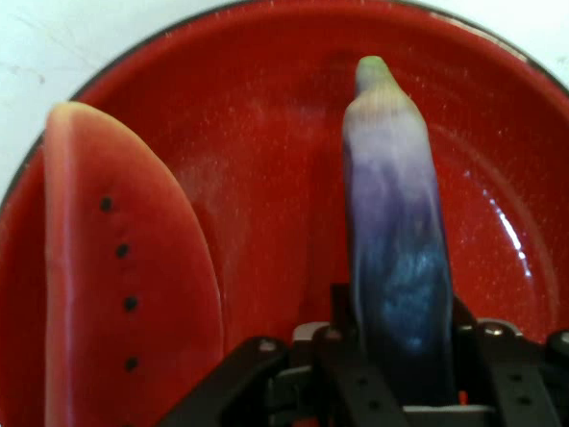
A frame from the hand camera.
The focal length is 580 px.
How far does the spot at (511, 34) lie from the point of view of this shot?
Answer: Around 9.7in.
What's the z-distance of the watermelon slice at (120, 291) from the camera?
Answer: Around 6.8in.
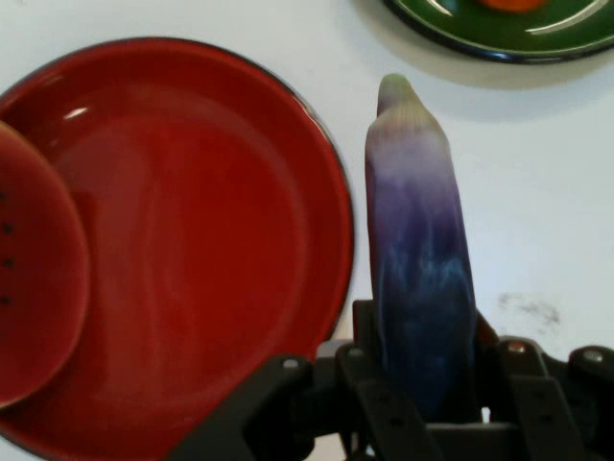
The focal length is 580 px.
How far does the spot at (115, 367) lie from the point of view of this shot?
Answer: Around 13.2in.
What's the z-distance of the spot at (567, 254) from the camera?
Answer: Around 13.4in.
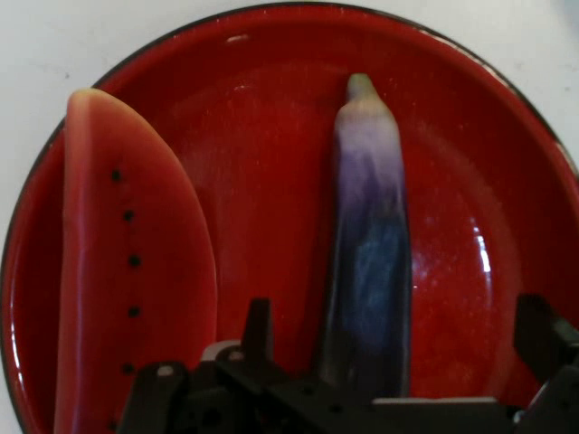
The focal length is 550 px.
How far does the long purple toy eggplant at (371, 252) lie from the point of view of this shot?
Answer: Around 8.4in.
What's the z-distance of the spot at (105, 37) from the camera?
Answer: Around 10.9in.
